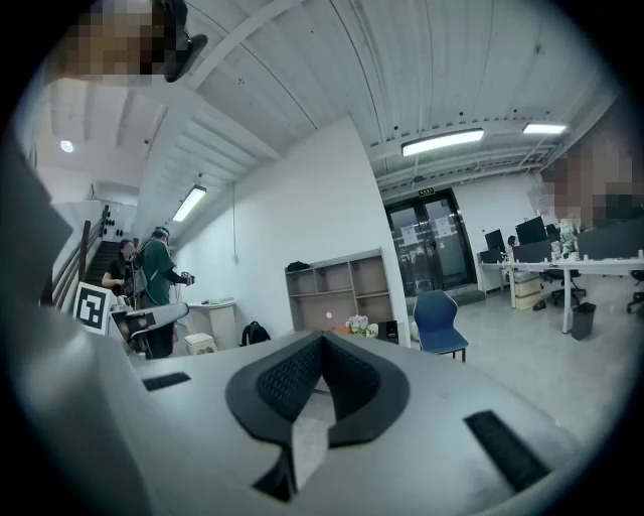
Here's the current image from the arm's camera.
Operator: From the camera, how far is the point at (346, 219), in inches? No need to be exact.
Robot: The point at (346, 219) has a depth from the camera of 52in.
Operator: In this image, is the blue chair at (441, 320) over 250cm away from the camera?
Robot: No
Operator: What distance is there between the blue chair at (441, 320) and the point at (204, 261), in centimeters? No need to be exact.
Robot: From the blue chair at (441, 320) to the point at (204, 261) it is 376cm.
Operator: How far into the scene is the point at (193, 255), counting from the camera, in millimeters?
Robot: The point at (193, 255) has a depth from the camera of 2812mm.
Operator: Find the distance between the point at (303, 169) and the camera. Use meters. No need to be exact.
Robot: In camera coordinates, the point at (303, 169) has a depth of 1.58m.
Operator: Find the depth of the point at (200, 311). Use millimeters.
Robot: From the viewpoint of this photo, the point at (200, 311) is 1609mm away.
